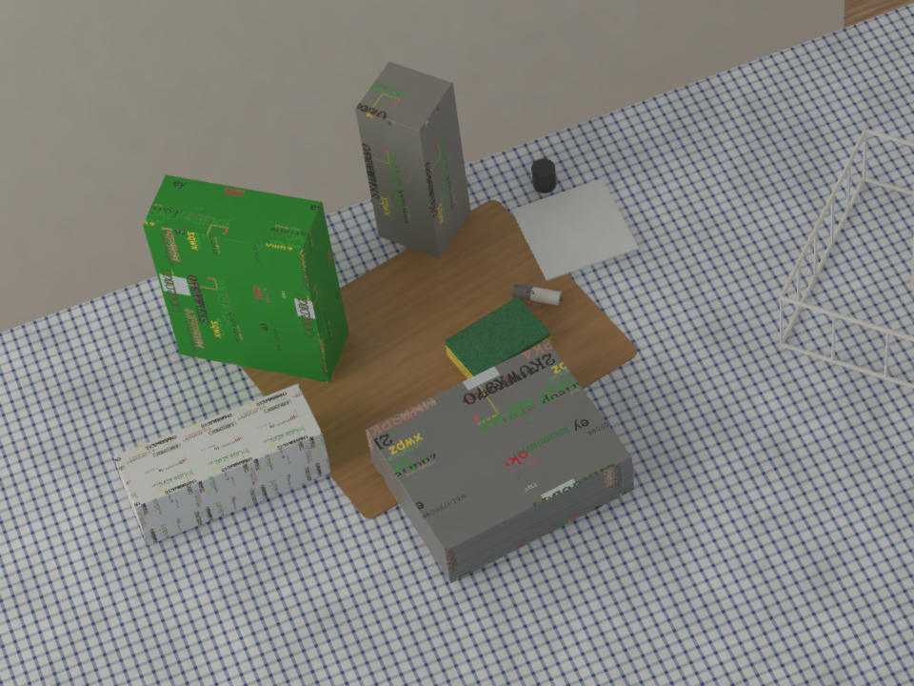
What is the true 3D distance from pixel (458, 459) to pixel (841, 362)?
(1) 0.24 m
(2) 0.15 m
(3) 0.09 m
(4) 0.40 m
(4)
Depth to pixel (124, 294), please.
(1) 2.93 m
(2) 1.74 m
(1)
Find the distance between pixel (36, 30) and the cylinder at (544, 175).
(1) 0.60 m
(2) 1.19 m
(1)
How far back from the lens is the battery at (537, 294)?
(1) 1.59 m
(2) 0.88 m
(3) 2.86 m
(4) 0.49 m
(3)
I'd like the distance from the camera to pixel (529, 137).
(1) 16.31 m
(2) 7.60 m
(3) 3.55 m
(3)
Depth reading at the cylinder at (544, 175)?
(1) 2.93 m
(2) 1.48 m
(1)
